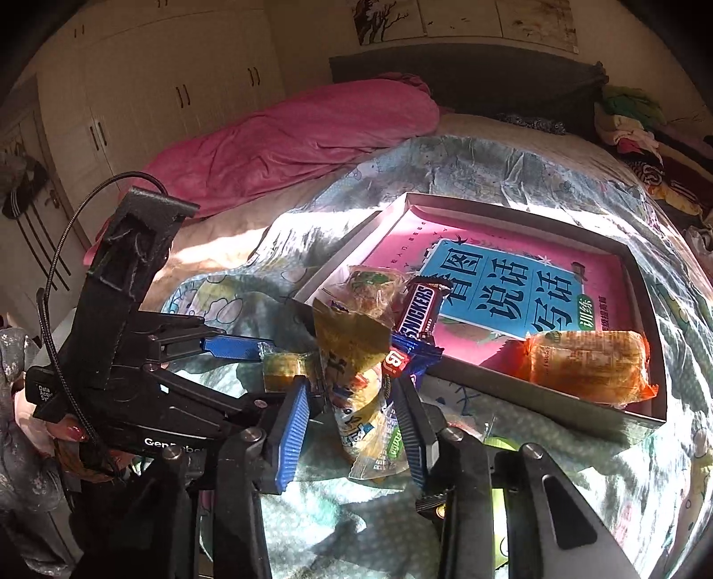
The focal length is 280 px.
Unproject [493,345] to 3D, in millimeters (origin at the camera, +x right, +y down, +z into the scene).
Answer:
(103, 25, 182)

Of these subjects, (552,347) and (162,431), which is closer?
(162,431)

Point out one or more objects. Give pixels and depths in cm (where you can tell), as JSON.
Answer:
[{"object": "bunched pink blanket", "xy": [290, 143], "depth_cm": 54.5}, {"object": "wardrobe", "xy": [156, 89]}, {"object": "yellow snack packet", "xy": [352, 348], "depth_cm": 11.6}]

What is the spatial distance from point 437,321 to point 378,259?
103 mm

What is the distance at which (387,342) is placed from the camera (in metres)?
0.11

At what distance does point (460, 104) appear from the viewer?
1.40m

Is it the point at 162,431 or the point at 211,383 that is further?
the point at 211,383

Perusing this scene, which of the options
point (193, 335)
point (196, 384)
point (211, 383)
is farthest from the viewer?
point (211, 383)

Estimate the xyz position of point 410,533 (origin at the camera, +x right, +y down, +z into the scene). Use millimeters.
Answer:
(32, 125, 114)

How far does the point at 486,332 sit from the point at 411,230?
0.17 meters

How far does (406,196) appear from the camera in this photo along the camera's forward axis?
13.14 inches

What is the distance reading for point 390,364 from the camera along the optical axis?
0.14m

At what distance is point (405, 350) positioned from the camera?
0.15 metres

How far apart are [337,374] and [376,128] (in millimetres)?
792

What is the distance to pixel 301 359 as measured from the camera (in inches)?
6.83

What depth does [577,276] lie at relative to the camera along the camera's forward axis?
0.21m

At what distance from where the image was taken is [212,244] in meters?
0.41

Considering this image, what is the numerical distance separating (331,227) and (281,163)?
343 mm
